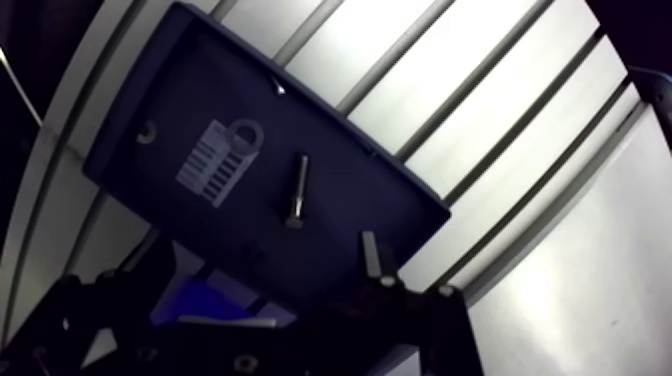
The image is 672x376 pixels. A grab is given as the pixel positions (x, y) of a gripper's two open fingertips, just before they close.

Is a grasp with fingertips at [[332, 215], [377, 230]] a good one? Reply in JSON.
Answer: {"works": false, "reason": "misses"}

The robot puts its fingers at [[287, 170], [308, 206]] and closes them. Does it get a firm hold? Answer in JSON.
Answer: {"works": false, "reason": "too_narrow"}

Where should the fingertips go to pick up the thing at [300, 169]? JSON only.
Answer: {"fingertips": [[273, 183], [323, 192]]}

